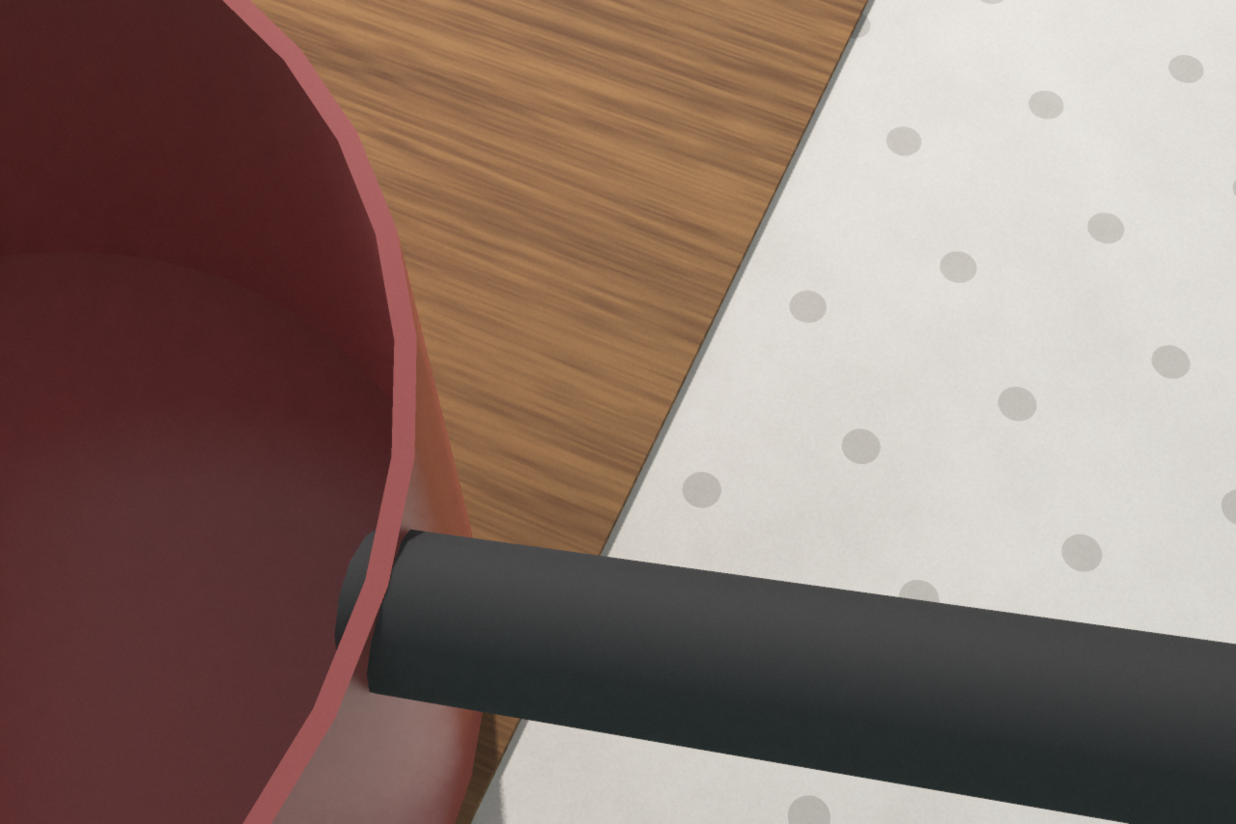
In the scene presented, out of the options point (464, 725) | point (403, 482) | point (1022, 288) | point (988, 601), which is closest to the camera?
point (403, 482)

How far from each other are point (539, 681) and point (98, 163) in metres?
0.18

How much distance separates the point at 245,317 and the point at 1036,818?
0.19m

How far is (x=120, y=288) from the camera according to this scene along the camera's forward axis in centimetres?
34.4

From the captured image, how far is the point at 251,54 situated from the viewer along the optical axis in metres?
0.24

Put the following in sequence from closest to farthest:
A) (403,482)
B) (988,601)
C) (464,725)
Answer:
(403,482)
(464,725)
(988,601)

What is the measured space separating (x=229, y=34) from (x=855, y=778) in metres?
0.17

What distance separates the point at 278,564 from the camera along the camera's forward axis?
316mm

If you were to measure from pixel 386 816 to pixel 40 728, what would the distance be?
0.10 meters

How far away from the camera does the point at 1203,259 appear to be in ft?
1.14

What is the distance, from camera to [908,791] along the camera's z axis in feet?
0.98

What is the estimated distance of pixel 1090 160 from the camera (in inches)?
14.09

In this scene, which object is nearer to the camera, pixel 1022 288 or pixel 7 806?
pixel 7 806

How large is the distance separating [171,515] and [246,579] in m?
0.02

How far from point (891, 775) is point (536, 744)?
0.441ft

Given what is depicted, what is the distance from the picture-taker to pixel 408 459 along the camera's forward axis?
0.20m

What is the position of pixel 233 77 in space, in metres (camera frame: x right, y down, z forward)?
(-0.063, -0.055, 0.258)

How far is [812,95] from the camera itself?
36.5 centimetres

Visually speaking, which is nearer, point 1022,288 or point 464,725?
point 464,725

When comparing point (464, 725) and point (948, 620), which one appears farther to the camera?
point (464, 725)

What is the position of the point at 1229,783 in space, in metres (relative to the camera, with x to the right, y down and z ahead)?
(0.065, 0.039, 0.167)

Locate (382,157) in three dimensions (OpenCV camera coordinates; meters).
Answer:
(-0.054, -0.058, 0.361)

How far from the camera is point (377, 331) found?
0.29m
